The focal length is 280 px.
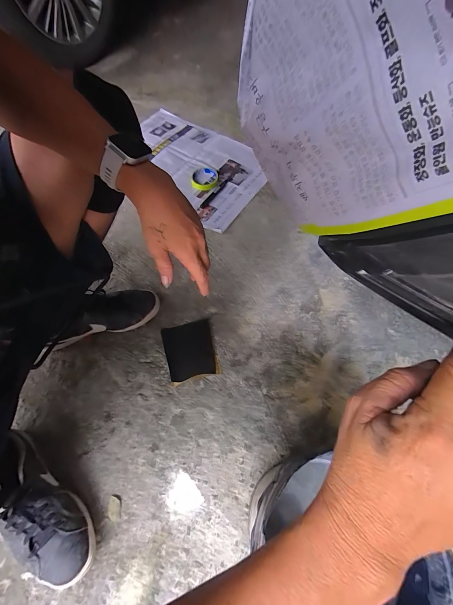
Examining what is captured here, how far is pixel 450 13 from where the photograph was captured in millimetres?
111

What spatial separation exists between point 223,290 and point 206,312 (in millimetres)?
78

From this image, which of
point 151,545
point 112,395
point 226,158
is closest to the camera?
point 151,545

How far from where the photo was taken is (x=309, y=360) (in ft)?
2.15

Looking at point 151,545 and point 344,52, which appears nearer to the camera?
point 344,52

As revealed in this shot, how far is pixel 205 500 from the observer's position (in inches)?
20.65

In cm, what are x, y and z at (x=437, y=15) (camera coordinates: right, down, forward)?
(8.7, -11.8, 11.5)

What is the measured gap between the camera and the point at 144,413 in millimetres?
592

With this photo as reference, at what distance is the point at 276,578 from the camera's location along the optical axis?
169 millimetres

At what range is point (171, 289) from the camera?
0.72 metres

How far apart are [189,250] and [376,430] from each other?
0.945ft

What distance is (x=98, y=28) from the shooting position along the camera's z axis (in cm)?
111.6

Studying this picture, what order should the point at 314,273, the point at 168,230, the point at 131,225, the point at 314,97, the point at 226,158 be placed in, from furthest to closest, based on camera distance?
the point at 226,158 → the point at 131,225 → the point at 314,273 → the point at 168,230 → the point at 314,97

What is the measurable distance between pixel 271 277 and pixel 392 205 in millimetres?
585

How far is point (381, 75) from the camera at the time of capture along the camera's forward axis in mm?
141

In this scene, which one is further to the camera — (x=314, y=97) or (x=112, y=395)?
(x=112, y=395)

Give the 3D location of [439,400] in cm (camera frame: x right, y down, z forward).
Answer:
(11.8, 5.4, 15.5)

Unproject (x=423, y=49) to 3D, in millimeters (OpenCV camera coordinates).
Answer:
(87, -112, 124)

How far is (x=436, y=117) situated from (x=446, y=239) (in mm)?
65

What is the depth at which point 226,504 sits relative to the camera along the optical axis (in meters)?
0.52

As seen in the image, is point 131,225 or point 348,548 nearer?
point 348,548

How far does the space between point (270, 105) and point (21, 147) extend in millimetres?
343

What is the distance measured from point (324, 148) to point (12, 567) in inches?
29.22
